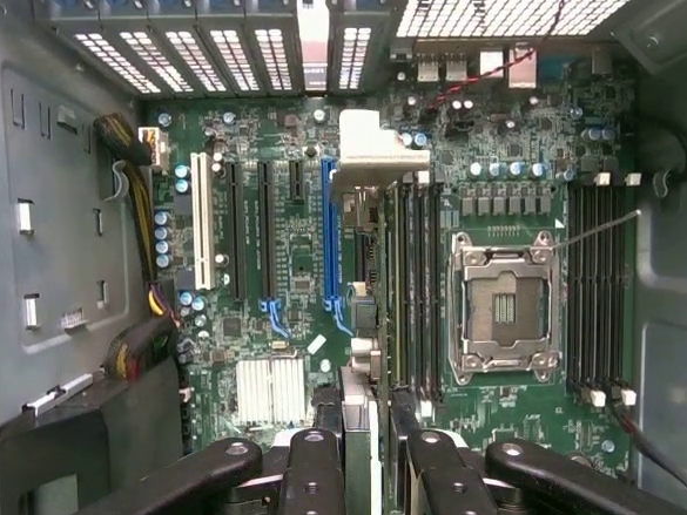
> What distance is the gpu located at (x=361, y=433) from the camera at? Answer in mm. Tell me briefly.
From the lens, the gpu located at (x=361, y=433) is about 123mm away.
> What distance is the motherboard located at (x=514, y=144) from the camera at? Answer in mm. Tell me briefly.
From the lens, the motherboard located at (x=514, y=144) is about 303mm away.
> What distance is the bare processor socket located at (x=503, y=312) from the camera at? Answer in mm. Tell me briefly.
From the lens, the bare processor socket located at (x=503, y=312) is about 306mm away.
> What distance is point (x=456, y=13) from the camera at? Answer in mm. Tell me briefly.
From the lens, point (x=456, y=13) is about 237mm away.
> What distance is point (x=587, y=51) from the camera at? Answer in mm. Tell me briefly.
From the lens, point (x=587, y=51) is about 283mm away.
